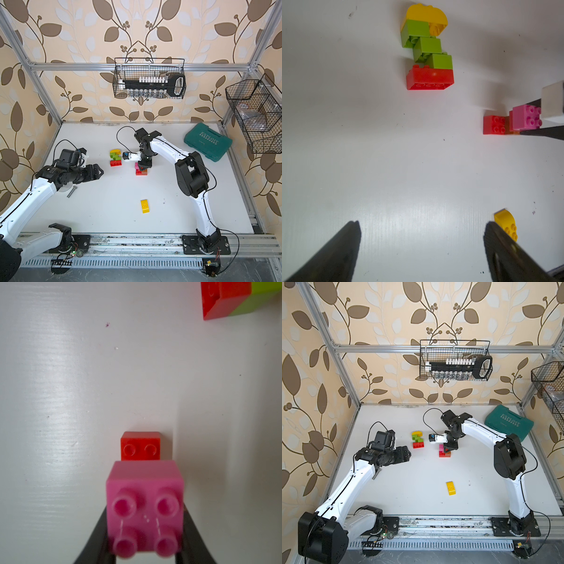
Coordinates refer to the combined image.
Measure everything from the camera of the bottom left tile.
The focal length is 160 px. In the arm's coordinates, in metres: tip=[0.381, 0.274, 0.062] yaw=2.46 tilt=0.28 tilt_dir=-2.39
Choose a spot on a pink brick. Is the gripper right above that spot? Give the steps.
Pink brick: pixel (145, 489)
Where the gripper would land: (144, 511)
Error right in the picture ≈ -0.001 m
Error up in the picture ≈ 0.029 m
Picture right, in the arm's axes = (cos(yaw), sin(yaw)) = (cos(2.46), sin(2.46)) = (-0.777, 0.630)
Picture up, in the arm's axes = (-sin(yaw), cos(yaw)) = (-0.630, -0.777)
Move = error right × picture right + error up × picture up = -0.001 × (-0.777, 0.630) + 0.029 × (-0.630, -0.777) = (-0.017, -0.023) m
Target = tip + move = (0.381, 0.274) + (-0.017, -0.023) = (0.364, 0.251) m
Length of the move = √((-0.017)² + (-0.023)²) = 0.029 m
Lined up (within 0.02 m)? 0.029 ≥ 0.02, so no
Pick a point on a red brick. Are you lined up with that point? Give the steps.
Red brick: pixel (140, 446)
Where the gripper would land: (144, 511)
Error right in the picture ≈ -0.002 m
Error up in the picture ≈ 0.028 m
Picture right, in the arm's axes = (cos(yaw), sin(yaw)) = (cos(2.46), sin(2.46)) = (-0.777, 0.630)
Picture up, in the arm's axes = (-sin(yaw), cos(yaw)) = (-0.630, -0.777)
Move = error right × picture right + error up × picture up = -0.002 × (-0.777, 0.630) + 0.028 × (-0.630, -0.777) = (-0.016, -0.023) m
Target = tip + move = (0.381, 0.274) + (-0.016, -0.023) = (0.365, 0.251) m
Length of the move = √((-0.016)² + (-0.023)²) = 0.028 m
Lined up (within 0.02 m)? 0.028 ≥ 0.02, so no
